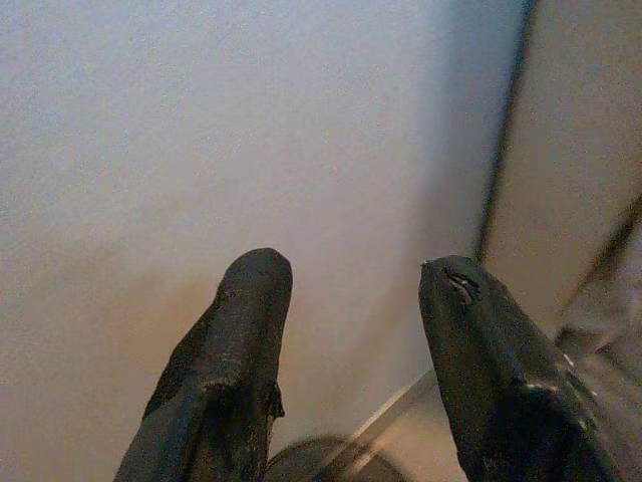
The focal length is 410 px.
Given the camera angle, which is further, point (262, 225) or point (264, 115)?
point (262, 225)

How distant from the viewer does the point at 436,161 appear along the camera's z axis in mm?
432

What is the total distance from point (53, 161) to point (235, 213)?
0.12 meters

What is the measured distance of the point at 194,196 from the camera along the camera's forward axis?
10.54 inches

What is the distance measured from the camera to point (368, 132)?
347 mm

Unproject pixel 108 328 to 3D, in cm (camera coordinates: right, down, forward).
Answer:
(-14.5, 5.7, 27.5)

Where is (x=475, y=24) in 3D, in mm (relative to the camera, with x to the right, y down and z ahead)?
(134, -194, 362)

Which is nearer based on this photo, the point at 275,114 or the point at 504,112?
the point at 275,114

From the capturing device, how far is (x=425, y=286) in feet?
0.32

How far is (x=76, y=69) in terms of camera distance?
0.20 metres

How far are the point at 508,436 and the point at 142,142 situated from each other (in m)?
0.23

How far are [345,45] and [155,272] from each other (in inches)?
8.04

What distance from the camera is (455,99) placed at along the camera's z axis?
0.40 meters

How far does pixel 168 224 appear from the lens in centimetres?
26.5

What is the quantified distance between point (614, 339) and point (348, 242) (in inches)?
14.82

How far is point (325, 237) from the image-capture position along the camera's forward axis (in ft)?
1.25

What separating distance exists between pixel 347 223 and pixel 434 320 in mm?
302

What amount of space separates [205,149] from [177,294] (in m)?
0.11

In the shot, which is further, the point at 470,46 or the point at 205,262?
the point at 470,46

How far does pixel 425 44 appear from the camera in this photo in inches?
13.34

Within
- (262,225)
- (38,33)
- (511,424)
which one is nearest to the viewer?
(511,424)

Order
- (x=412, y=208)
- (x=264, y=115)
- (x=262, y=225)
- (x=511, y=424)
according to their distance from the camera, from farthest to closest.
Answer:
(x=412, y=208)
(x=262, y=225)
(x=264, y=115)
(x=511, y=424)

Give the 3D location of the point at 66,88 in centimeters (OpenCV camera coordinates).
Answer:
(-12.4, -7.4, 19.6)
